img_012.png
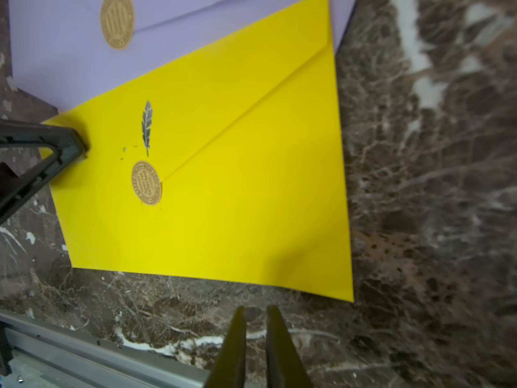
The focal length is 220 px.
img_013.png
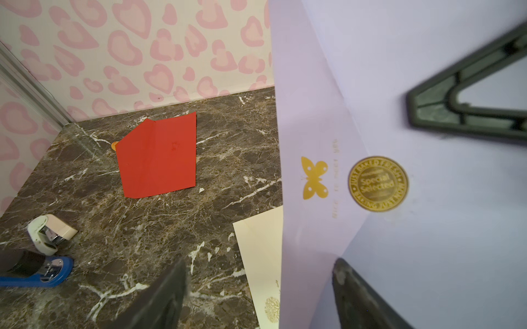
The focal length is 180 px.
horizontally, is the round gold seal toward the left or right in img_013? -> Right.
